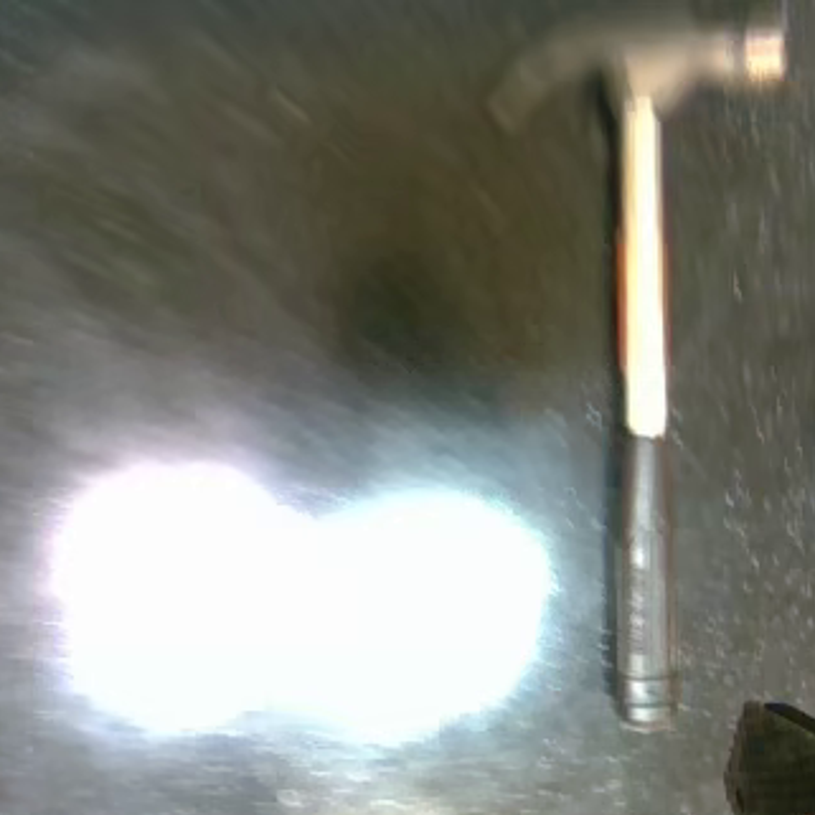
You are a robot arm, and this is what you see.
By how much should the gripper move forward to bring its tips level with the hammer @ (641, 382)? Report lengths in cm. The hammer @ (641, 382) is 13.8 centimetres ahead.
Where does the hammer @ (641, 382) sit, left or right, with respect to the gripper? right
